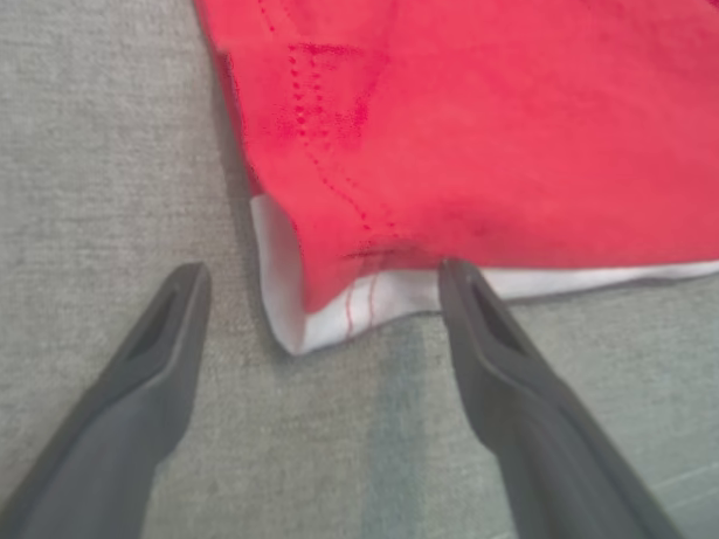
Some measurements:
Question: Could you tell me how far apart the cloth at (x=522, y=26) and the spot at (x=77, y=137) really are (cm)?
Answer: 11.1 centimeters.

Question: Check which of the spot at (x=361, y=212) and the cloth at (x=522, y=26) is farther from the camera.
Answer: The cloth at (x=522, y=26).

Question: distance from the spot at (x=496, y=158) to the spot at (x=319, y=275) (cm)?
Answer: 5.3 centimeters.

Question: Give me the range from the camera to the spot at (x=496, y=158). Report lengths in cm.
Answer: 12.6 centimeters.

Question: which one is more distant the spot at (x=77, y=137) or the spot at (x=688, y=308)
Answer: The spot at (x=688, y=308).

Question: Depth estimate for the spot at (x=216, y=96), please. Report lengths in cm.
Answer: 10.8 centimeters.

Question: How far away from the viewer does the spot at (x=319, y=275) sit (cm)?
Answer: 9.7 centimeters.

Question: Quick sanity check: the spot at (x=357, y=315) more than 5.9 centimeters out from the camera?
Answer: Yep.

